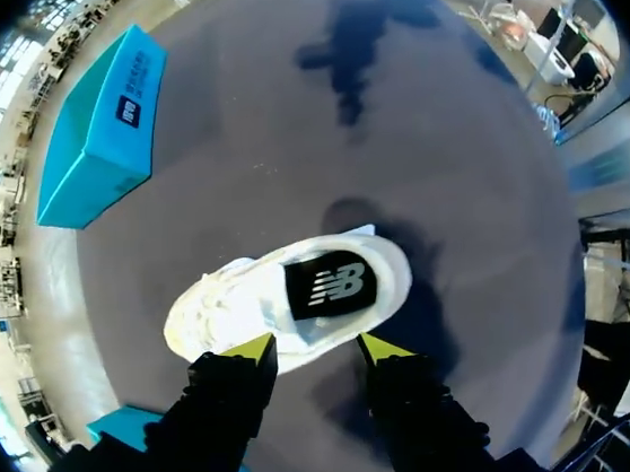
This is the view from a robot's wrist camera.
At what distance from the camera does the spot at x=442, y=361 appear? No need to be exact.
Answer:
Maybe 23cm.
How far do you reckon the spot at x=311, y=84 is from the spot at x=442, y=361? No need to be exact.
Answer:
Best guess: 40cm.
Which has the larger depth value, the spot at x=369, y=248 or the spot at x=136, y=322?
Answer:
Farther: the spot at x=136, y=322
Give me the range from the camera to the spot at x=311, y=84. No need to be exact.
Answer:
It's about 29cm away.
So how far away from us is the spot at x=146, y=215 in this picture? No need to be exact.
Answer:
The spot at x=146, y=215 sits about 32cm away.
